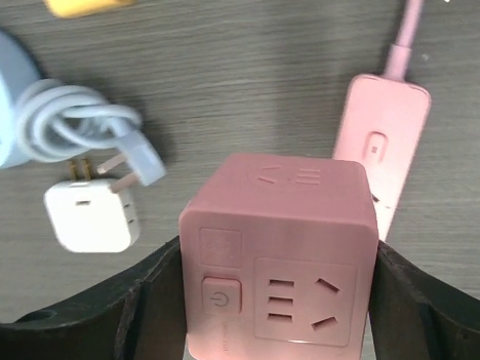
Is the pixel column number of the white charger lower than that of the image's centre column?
yes

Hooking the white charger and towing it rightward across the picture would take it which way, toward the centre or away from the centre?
toward the centre

